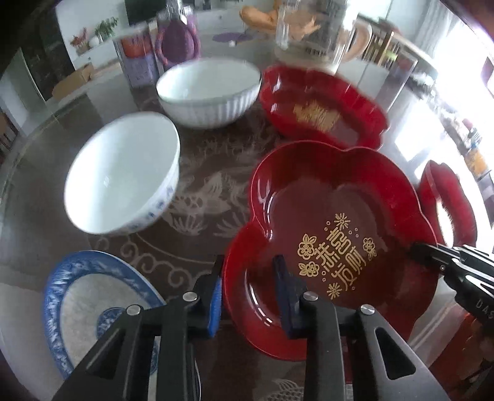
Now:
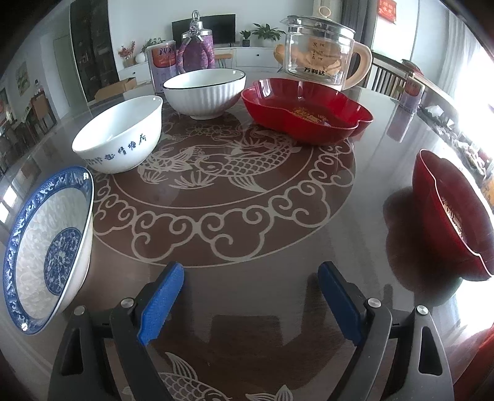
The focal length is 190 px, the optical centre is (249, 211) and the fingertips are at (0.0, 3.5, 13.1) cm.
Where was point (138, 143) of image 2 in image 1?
[166, 198]
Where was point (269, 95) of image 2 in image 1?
[279, 88]
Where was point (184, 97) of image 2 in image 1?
[194, 112]
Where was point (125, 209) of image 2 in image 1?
[174, 273]
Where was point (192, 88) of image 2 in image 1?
[205, 101]
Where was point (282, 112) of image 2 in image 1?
[309, 129]
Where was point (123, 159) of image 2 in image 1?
[150, 220]
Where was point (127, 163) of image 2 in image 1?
[153, 219]
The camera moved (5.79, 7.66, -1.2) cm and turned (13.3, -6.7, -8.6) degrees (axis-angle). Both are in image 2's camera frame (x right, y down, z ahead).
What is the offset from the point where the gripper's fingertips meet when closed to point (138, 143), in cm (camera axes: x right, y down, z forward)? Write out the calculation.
In image 1: (166, 198)
Lens distortion: too large to triangulate
Depth ≈ 14.6 cm
Right of the camera ≈ -10.3 cm
Down from the camera ≈ -6.4 cm
Offset = (right, down, depth) - fingertips = (-10.3, -6.4, 14.6) - (0.0, 3.5, 13.1) = (-10.3, -9.9, 1.5) cm
Between the fingers? no
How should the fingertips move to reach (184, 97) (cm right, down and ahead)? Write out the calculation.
In image 1: (194, 112)
Lens distortion: too large to triangulate
Depth ≈ 18.3 cm
Right of the camera ≈ -7.7 cm
Down from the camera ≈ -13.4 cm
Offset = (right, down, depth) - fingertips = (-7.7, -13.4, 18.3) - (0.0, 3.5, 13.1) = (-7.7, -16.9, 5.2) cm
Between the fingers? no
